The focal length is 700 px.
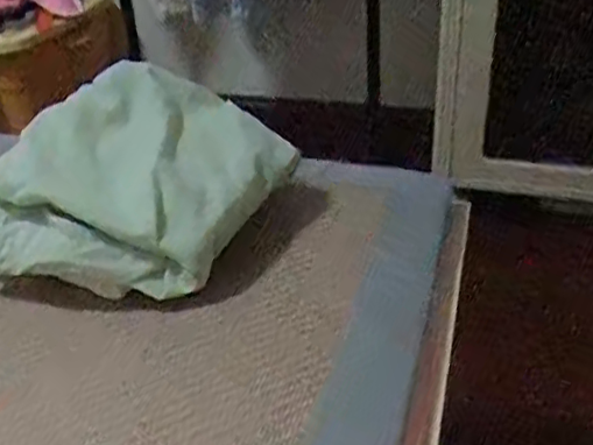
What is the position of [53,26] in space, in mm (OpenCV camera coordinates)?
(-587, -473, 1688)

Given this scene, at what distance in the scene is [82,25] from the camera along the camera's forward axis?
66.77 inches

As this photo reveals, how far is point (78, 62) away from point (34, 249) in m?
1.260

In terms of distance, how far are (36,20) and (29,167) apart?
49.45 inches

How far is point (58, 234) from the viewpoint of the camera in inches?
21.79

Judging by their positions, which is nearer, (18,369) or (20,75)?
(18,369)

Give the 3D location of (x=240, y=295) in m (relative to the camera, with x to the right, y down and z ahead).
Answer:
(-0.045, 0.058, 0.559)

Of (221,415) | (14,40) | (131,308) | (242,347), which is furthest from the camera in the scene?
(14,40)

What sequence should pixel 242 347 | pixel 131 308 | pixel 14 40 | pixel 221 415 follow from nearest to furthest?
1. pixel 221 415
2. pixel 242 347
3. pixel 131 308
4. pixel 14 40

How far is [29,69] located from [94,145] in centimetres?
125.2

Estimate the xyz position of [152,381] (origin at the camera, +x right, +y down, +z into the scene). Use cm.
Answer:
(-10.1, 11.1, 49.0)

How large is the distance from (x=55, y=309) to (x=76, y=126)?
155 mm

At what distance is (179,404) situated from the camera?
469mm

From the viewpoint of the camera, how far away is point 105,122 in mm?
601

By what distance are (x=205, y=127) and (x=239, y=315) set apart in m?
0.175

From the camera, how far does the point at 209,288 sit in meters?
0.563

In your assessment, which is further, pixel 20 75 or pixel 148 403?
pixel 20 75

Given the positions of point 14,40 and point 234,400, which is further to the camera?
point 14,40

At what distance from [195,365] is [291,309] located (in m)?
0.087

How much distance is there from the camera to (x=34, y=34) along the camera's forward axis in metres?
1.687

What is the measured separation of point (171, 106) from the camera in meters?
0.613

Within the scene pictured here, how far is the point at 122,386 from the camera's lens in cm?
49.2

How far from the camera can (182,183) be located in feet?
1.878
